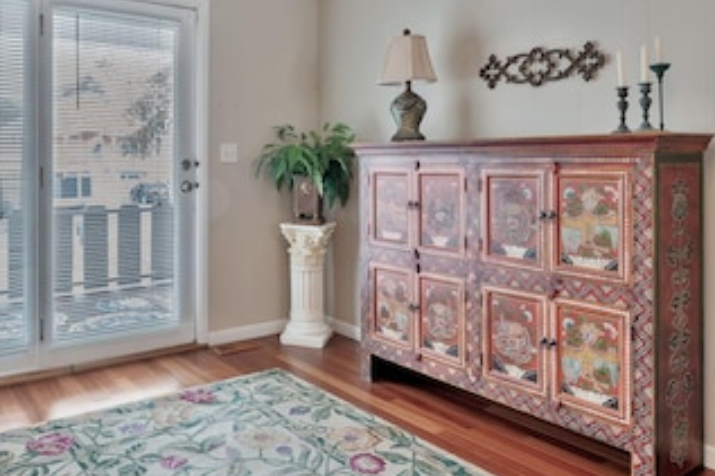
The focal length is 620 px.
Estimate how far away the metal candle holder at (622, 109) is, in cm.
243.2
